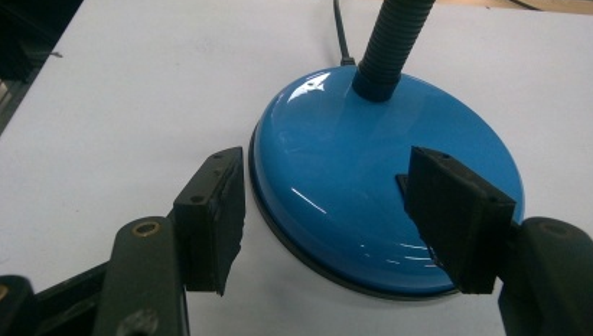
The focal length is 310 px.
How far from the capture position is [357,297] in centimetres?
13.0

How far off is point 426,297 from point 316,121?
0.093 metres

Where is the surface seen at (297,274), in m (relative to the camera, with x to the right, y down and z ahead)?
(0.001, 0.045, 0.132)

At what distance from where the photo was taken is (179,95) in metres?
0.193

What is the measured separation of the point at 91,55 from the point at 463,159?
0.780ft

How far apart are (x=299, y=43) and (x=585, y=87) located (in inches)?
10.20

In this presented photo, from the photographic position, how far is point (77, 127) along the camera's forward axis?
6.48 inches

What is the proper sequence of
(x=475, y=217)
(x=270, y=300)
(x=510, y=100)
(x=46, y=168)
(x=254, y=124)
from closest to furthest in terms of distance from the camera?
(x=475, y=217) → (x=270, y=300) → (x=46, y=168) → (x=254, y=124) → (x=510, y=100)

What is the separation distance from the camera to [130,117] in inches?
6.89

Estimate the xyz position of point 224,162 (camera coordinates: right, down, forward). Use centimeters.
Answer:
(-2.1, -0.2, 9.1)

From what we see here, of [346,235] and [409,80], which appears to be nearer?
[346,235]

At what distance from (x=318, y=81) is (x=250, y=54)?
8.1 centimetres

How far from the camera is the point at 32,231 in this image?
12.6 cm

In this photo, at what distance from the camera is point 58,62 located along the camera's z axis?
7.73 inches

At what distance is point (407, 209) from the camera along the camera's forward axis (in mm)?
115

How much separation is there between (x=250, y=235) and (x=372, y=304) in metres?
0.059

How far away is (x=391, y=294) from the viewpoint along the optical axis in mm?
128

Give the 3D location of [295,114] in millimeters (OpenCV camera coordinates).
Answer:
(-1, -27, 159)

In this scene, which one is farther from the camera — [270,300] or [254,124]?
[254,124]

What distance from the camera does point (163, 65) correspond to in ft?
0.689

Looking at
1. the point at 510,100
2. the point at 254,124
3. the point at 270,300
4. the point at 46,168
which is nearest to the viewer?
the point at 270,300

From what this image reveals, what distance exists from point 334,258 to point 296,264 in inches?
0.69

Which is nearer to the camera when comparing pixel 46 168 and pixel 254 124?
pixel 46 168
